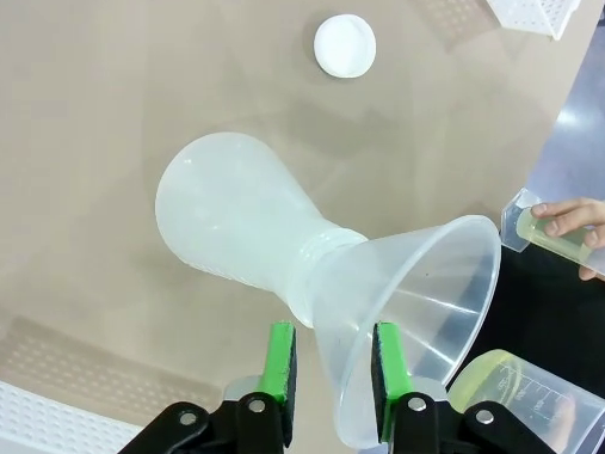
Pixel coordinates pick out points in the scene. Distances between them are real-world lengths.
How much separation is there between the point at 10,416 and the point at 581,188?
307.1cm

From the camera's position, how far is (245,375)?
38.8 centimetres

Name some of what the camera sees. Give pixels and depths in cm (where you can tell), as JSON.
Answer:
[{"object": "funnel", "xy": [425, 295], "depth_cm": 18.9}, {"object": "flask", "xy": [235, 215]}]

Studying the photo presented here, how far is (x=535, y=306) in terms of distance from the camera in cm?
50.2

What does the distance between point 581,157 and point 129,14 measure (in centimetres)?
288.2

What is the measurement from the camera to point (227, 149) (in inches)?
12.40

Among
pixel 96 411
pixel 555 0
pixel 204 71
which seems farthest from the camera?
pixel 555 0

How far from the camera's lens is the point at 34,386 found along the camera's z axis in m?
0.288

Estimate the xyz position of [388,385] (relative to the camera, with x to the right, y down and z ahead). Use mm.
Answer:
(24, 45, 115)

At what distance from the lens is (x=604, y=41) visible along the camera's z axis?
2225mm

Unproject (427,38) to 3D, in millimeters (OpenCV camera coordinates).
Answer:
(120, -184, 384)

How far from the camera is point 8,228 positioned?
255mm

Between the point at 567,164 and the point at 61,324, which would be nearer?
the point at 61,324

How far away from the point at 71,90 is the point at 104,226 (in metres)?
0.100

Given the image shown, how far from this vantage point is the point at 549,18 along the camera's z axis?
0.384 m

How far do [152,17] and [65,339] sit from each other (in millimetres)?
247

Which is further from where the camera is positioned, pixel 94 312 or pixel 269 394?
pixel 94 312

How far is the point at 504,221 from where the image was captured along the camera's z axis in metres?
0.503
